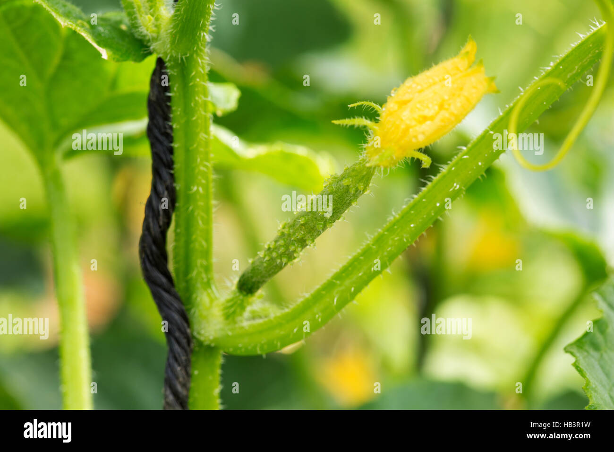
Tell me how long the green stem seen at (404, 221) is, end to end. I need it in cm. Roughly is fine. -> 13 cm
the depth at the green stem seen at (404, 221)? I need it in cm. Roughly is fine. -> 26 cm
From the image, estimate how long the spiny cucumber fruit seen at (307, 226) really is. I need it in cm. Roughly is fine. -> 5 cm
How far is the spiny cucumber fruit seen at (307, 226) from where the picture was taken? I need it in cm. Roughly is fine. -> 26 cm
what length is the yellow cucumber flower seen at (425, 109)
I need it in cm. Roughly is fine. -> 4 cm
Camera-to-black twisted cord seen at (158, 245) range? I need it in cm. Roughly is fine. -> 27 cm
